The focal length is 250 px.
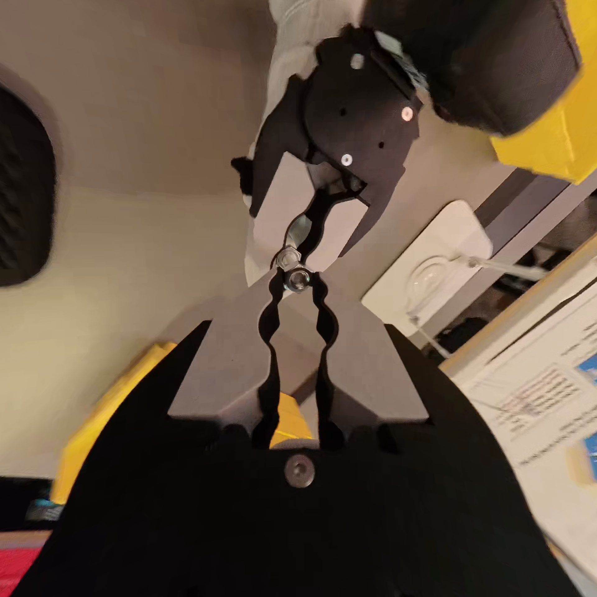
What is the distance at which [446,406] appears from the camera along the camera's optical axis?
0.066 meters

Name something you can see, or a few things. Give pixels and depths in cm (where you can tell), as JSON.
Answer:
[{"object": "clear dome", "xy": [429, 268]}, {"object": "nut", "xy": [288, 257], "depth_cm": 16.6}]

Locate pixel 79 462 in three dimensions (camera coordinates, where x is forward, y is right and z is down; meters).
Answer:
(0.340, -0.298, 0.223)

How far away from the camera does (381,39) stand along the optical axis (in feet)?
0.373

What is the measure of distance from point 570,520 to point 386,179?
16.36 inches

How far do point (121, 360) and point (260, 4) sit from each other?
422 mm

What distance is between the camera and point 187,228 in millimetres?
288

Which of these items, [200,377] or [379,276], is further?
[379,276]

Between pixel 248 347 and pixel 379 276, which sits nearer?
pixel 248 347

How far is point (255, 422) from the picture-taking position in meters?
0.074

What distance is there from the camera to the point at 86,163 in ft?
0.768

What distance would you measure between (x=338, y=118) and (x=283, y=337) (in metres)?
0.325

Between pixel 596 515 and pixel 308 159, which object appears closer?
pixel 308 159

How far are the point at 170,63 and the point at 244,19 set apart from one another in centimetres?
7.5

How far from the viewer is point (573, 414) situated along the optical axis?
0.270 m

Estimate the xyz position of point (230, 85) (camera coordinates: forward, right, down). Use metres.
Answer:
(0.236, -0.064, -0.201)

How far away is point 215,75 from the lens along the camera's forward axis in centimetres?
23.0

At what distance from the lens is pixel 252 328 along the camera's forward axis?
9.1 cm
